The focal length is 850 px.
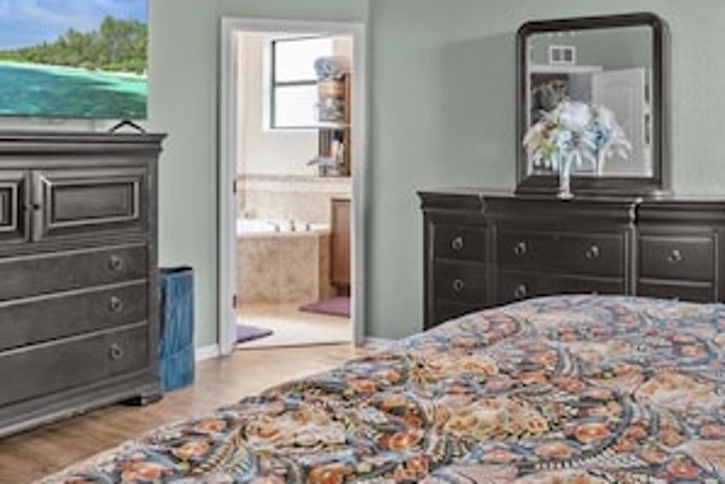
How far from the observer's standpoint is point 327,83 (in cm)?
747

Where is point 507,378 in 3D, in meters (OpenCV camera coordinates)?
(0.33, 0.31, 1.95)

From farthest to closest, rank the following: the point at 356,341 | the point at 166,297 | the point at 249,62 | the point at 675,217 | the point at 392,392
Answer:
the point at 249,62 → the point at 356,341 → the point at 166,297 → the point at 675,217 → the point at 392,392

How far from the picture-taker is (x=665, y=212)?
3.85m

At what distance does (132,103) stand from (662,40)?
284 centimetres

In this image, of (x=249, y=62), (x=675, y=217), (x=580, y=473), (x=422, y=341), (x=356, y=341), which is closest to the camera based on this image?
(x=580, y=473)

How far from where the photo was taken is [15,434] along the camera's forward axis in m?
4.14

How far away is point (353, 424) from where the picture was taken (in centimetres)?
168

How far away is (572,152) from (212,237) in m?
2.29

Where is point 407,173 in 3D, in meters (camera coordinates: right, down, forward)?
(0.29, -0.43, 5.36)

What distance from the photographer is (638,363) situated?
2.00 m

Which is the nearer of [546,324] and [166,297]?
[546,324]

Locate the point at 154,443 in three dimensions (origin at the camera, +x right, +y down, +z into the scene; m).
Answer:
(-0.35, 0.34, 1.60)

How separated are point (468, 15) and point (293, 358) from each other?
2334 millimetres

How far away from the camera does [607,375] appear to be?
1925 mm

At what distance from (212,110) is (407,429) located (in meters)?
3.99

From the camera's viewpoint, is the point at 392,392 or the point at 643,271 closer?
the point at 392,392

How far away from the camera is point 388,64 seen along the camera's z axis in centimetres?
536

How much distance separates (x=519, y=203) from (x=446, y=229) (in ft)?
1.63

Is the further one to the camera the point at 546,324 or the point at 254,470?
the point at 546,324

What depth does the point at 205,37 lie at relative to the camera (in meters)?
5.26

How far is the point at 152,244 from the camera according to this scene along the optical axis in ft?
14.8

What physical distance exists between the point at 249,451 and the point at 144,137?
303 centimetres
